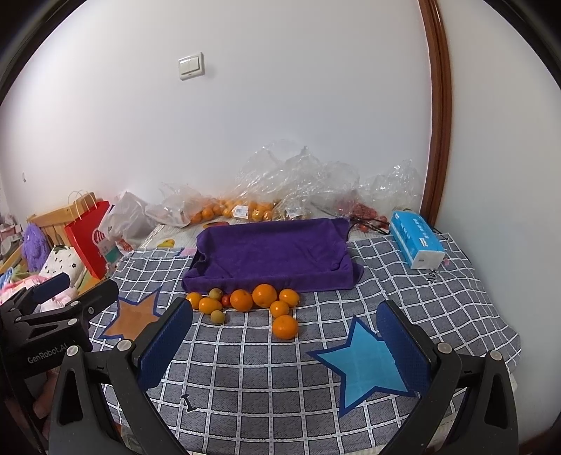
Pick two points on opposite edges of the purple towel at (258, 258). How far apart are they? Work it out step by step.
Real span ≈ 33.2 cm
Edge pixels: (193, 262), (348, 253)
Span in the image = √((348 − 193)² + (262 − 253)²) = 155 px
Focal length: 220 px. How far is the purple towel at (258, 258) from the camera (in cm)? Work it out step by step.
Depth = focal length × real span / span in the image = 220 × 33.2 / 155 = 47.1 cm
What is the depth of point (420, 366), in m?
0.06
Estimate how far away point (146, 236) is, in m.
0.71
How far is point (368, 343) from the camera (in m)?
0.29
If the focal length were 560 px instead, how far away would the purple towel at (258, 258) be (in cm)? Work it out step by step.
Depth = focal length × real span / span in the image = 560 × 33.2 / 155 = 119.9 cm
